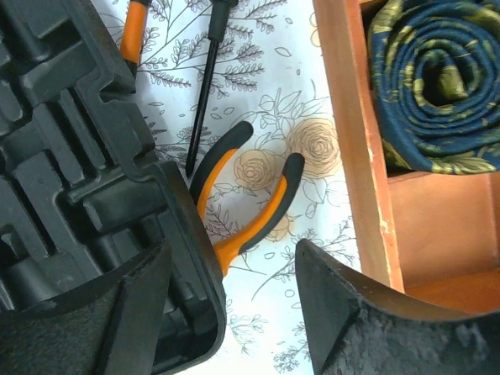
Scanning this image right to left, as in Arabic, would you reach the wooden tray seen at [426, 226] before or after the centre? Before.
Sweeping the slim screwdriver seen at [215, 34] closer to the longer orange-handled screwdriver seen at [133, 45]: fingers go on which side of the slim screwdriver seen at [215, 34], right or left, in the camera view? Right.
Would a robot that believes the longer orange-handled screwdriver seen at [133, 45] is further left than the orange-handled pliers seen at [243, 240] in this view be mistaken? No.
